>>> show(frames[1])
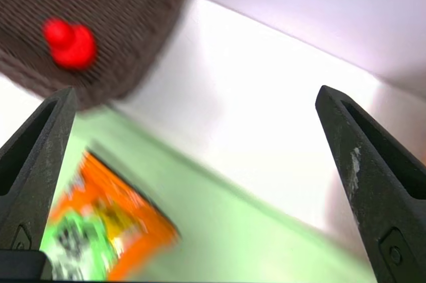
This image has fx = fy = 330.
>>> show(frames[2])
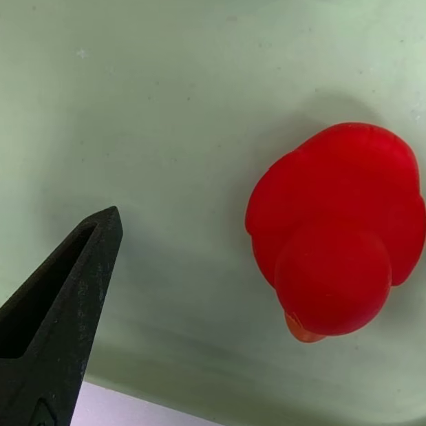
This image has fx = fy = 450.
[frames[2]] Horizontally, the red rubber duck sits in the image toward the right.
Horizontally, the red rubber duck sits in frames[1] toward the left.
